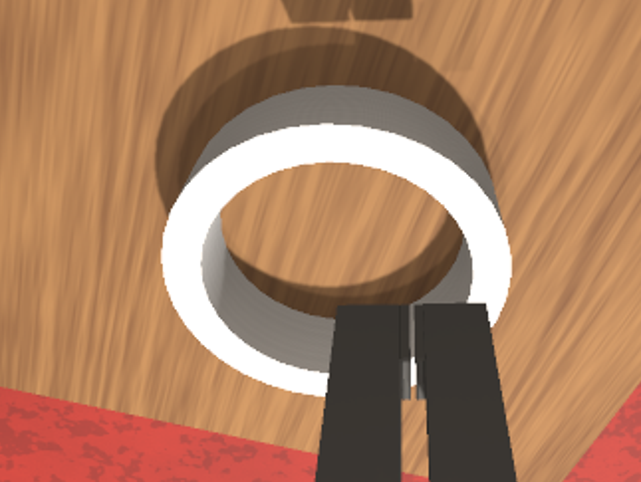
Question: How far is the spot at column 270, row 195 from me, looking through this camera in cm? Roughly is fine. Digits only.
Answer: 20

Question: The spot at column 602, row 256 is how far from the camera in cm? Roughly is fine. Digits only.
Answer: 20

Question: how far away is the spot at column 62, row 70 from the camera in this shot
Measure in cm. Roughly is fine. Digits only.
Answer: 18

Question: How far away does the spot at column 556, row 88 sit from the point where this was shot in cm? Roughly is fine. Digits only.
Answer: 17

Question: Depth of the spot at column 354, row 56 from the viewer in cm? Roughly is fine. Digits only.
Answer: 17

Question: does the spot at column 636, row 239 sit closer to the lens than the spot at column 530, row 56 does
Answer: Nope.

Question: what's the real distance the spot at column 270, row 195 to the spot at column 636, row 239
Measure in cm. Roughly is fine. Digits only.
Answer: 12

